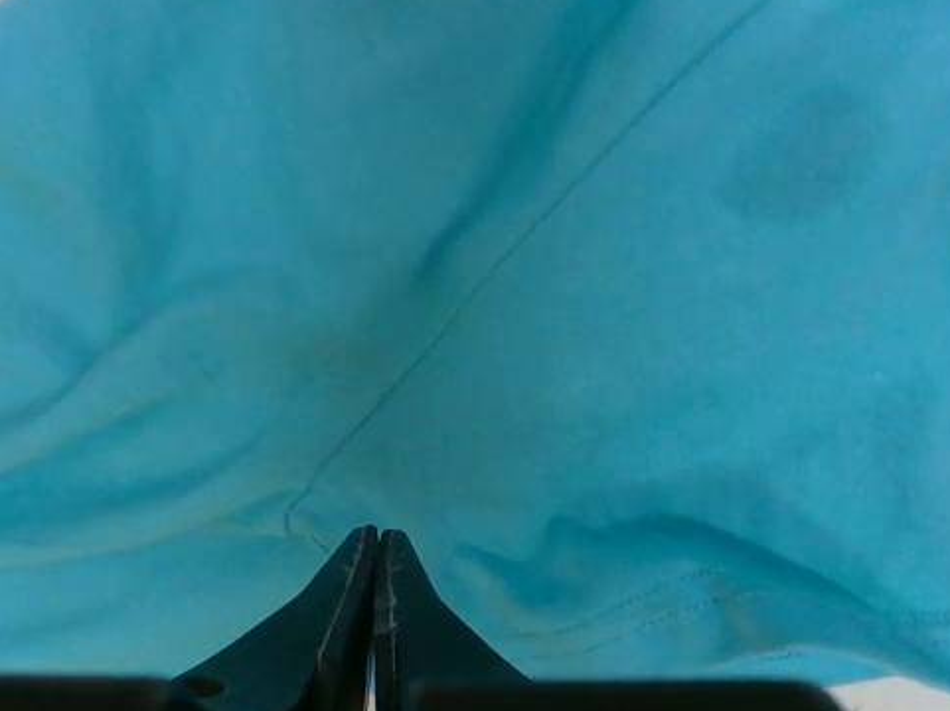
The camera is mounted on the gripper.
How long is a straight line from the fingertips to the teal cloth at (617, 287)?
8 cm
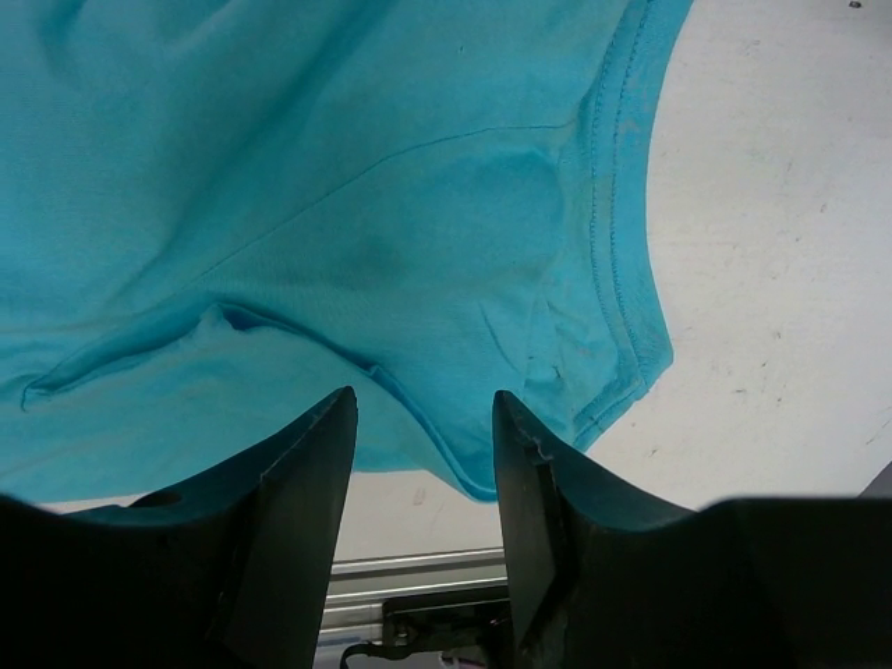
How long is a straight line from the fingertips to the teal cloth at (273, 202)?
8 cm
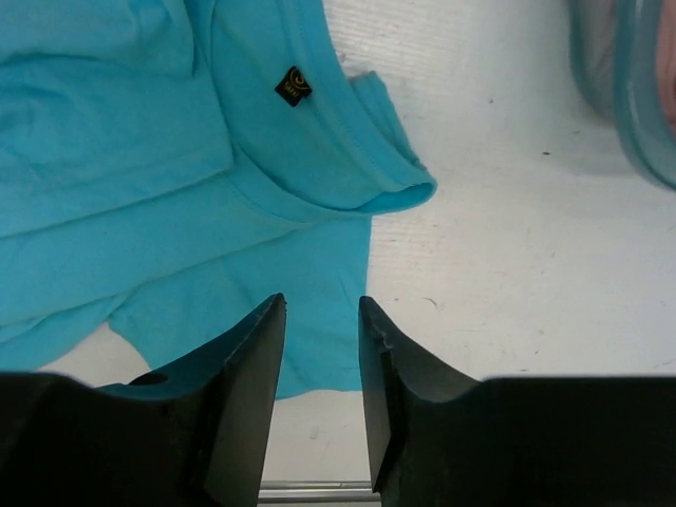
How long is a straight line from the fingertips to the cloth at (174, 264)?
14 cm
